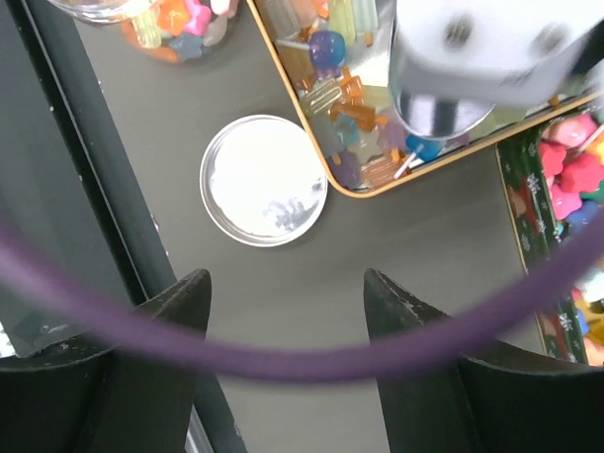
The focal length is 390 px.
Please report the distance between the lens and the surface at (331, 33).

9.4 inches.

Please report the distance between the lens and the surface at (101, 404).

2.5 inches.

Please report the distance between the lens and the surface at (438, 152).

9.4 inches.

